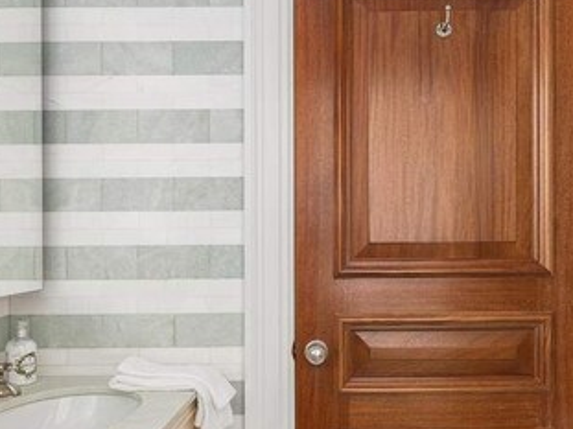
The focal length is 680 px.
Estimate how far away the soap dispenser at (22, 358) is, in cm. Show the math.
Edge pixels: (20, 319), (19, 388)
Actual span ~ 16.8 cm
Apparent span = sqrt((20 - 19)**2 + (388 - 319)**2) = 69 px
Depth = focal length * actual span / apparent span = 680 * 16.8 / 69 = 165.6 cm
